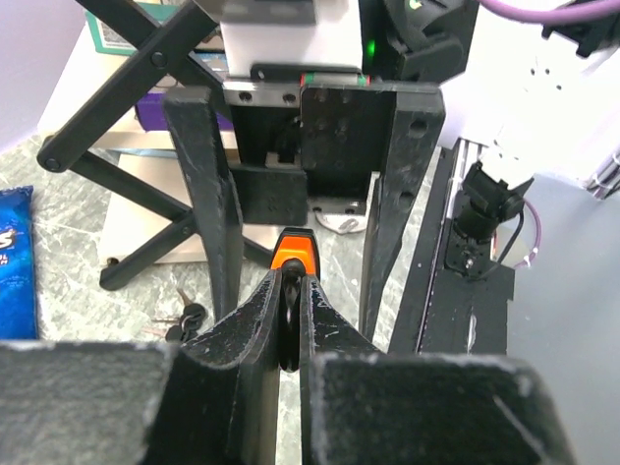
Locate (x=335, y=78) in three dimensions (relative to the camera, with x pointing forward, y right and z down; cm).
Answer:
(16.5, 1.1, -6.6)

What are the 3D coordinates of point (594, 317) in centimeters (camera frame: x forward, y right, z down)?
(58.1, 43.6, 12.9)

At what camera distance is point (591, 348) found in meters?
0.543

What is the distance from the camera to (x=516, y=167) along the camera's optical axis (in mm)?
509

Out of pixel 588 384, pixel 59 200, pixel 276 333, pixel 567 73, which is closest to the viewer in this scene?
pixel 276 333

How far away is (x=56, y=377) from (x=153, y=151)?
67.6 centimetres

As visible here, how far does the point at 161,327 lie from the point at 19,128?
1.583 feet

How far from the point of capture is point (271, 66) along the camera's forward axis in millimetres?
168

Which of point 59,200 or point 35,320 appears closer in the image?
point 35,320

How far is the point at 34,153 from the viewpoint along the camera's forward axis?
26.08 inches

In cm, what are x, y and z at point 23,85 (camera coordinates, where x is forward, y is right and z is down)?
(65.5, -49.2, -25.3)

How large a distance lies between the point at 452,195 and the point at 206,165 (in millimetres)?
648

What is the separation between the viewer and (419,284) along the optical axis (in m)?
0.585

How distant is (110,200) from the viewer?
61.5 cm

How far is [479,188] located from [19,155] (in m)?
0.758

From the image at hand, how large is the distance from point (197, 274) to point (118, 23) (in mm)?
338

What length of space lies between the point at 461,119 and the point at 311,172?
29.05 inches

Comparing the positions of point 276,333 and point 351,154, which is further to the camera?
point 351,154

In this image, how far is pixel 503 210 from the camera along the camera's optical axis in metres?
0.562

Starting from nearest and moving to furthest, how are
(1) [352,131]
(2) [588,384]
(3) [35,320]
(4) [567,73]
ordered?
1. (1) [352,131]
2. (4) [567,73]
3. (3) [35,320]
4. (2) [588,384]

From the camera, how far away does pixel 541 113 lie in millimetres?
447

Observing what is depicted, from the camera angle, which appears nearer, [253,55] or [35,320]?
[253,55]

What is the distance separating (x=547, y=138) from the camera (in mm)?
466
